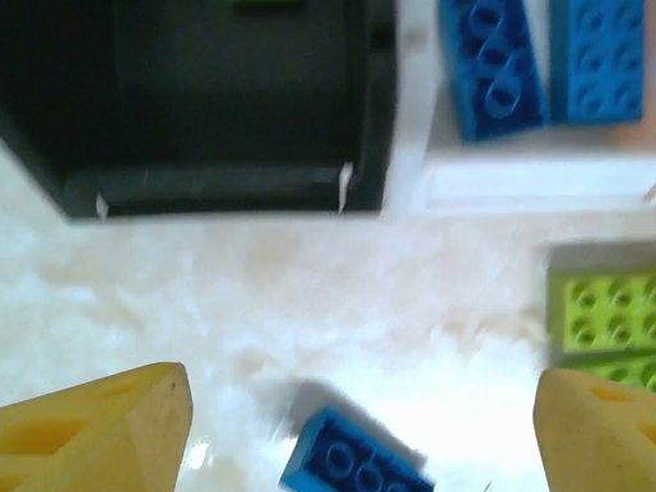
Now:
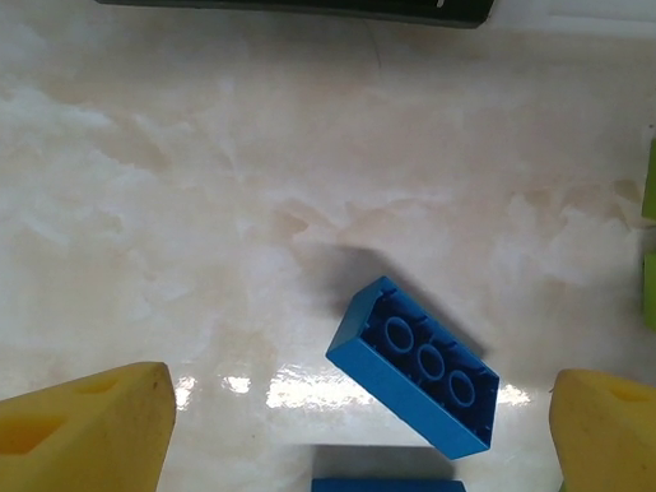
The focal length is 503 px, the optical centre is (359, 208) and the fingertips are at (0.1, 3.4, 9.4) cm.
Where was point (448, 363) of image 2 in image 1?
[387, 476]
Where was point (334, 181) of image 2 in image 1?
[281, 329]
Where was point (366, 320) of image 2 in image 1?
[309, 451]
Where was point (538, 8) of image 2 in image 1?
[418, 203]
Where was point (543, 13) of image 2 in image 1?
[424, 204]
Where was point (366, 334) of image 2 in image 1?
[310, 464]
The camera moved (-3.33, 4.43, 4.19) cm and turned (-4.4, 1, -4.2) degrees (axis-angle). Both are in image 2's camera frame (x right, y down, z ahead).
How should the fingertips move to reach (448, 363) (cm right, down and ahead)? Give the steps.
Match in image 1: (387, 476)
Lens distortion: small
Corrected for the turn = (387, 476) rotated by (4.4, -1, 4.2) degrees = (360, 429)
Disparity in x = 360 - 448 = -88 px
Pixels from centre = 360 - 359 = 1 px
Depth = (focal length * move right - pixels from centre * move ahead) / disparity = (503 * (-3.33) - 1 * 4.19) / (-88) = (-1674.99 - 4.19) / (-88) = -1679.18 / (-88) = 19.1 cm
Right of the camera = (x - centre x) * depth / focal length = (448 - 359) * 19.1 / 503 = 3.4 cm
Down from the camera = (y - centre y) * depth / focal length = (363 - 208) * 19.1 / 503 = 5.9 cm
From the fingertips = (right, down, depth) - fingertips = (3.4, 5.9, 19.1) - (0.1, 3.4, 9.4) = (3.3, 2.5, 9.7) cm
Would the fingertips close on that exact spot? no
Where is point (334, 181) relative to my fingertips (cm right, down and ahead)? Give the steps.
Match in image 1: (281, 329)
Lens distortion: small
Corrected for the turn = (281, 329) rotated by (4.4, -1, 4.2) degrees = (266, 283)
Disparity in y = 283 - 181 = 102 px
Pixels from centre = 283 - 208 = 75 px
Depth = (focal length * move down - pixels from centre * move ahead) / disparity = (503 * 4.43 - 75 * 4.19) / 102 = (2228.29 - 314.25) / 102 = 1914.04 / 102 = 18.8 cm
Right of the camera = (x - centre x) * depth / focal length = (334 - 359) * 18.8 / 503 = -0.9 cm
Down from the camera = (y - centre y) * depth / focal length = (181 - 208) * 18.8 / 503 = -1.0 cm
From the fingertips = (right, down, depth) - fingertips = (-0.9, -1.0, 18.8) - (0.1, 3.4, 9.4) = (-1.0, -4.4, 9.4) cm
Would the fingertips close on that exact spot? no
